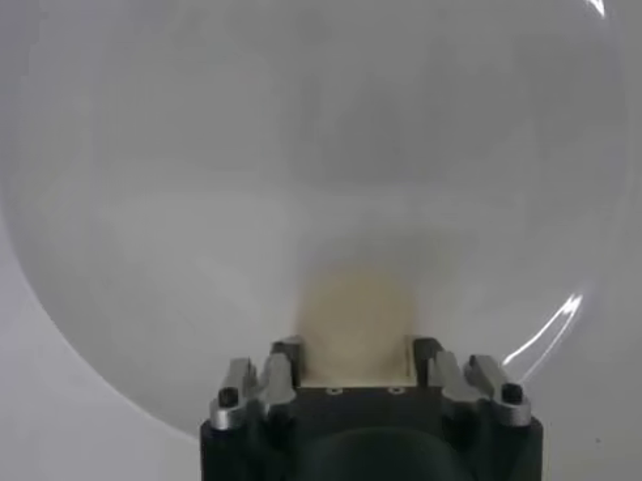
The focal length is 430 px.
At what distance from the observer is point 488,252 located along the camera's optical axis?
23.9 centimetres

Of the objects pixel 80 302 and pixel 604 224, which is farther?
pixel 604 224

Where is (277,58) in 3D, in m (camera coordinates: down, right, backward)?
(-0.090, -0.021, -0.214)

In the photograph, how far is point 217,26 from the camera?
8.16 inches

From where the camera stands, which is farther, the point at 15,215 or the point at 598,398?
the point at 598,398

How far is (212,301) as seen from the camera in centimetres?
22.2

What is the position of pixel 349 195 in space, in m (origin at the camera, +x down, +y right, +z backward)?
(-0.024, 0.015, -0.228)

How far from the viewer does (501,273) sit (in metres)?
0.240

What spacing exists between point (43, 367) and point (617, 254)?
13.05 inches

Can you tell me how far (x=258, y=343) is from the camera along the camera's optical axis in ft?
0.808

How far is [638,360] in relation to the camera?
0.914 feet

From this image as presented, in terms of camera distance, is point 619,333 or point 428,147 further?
point 619,333

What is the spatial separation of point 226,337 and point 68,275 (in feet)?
0.267

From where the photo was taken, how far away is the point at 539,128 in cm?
23.3

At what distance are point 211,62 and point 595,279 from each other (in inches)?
9.49

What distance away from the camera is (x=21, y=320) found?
21.7 cm

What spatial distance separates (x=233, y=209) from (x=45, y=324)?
111 mm

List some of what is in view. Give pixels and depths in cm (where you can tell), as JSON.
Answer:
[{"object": "baozi", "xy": [357, 316]}, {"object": "plate", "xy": [164, 198], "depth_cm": 21.4}]
